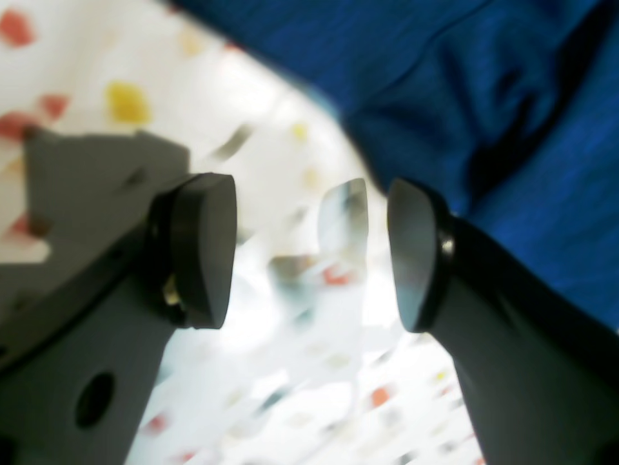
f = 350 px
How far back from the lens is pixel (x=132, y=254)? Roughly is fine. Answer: 8 cm
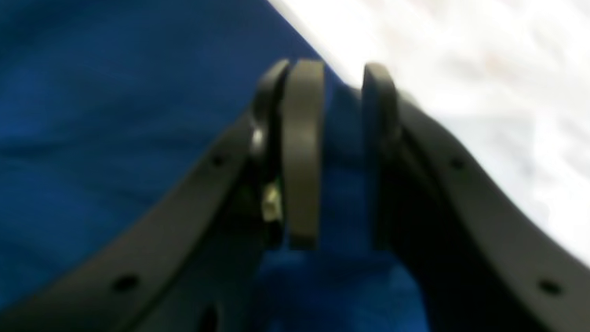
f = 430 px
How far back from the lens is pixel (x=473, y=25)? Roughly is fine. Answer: 15 cm
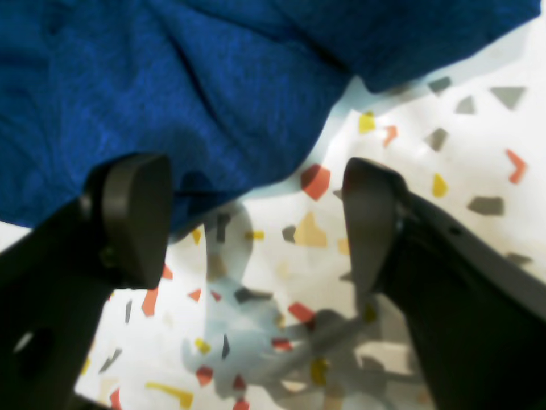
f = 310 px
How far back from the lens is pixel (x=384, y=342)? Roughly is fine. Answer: 13 cm
